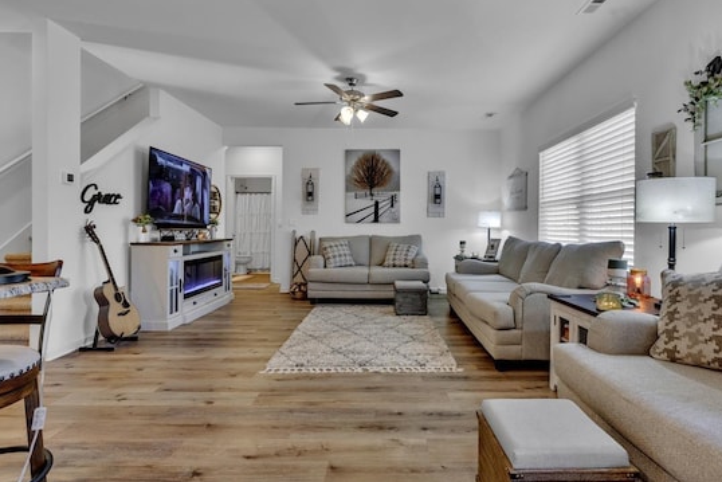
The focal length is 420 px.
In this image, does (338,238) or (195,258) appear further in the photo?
(338,238)

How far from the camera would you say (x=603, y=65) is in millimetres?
3436

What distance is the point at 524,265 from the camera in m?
4.38

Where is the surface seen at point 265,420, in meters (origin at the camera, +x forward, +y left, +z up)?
(2.43, 0.53, -1.00)

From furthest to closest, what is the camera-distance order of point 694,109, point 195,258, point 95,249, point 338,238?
point 338,238 → point 195,258 → point 95,249 → point 694,109

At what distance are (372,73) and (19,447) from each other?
3.86 metres

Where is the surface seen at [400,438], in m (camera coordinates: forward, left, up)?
(2.18, -0.21, -1.01)

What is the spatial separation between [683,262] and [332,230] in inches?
199

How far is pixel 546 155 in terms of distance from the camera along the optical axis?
486 centimetres

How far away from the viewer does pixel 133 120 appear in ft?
17.1

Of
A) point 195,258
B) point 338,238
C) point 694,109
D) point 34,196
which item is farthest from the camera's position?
point 338,238

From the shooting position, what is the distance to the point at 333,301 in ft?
19.9

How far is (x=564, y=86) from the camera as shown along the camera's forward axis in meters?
4.23

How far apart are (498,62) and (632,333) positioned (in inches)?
115

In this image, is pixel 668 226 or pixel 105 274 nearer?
pixel 668 226

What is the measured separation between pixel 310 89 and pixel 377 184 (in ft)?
7.60

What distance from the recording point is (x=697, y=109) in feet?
7.65

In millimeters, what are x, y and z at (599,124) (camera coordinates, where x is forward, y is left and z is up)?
(3550, -2111, 1033)

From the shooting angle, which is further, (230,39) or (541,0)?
(230,39)

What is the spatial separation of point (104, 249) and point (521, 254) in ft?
14.0

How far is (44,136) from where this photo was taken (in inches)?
135

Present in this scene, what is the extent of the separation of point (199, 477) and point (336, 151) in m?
5.52

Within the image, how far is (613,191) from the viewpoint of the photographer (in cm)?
339
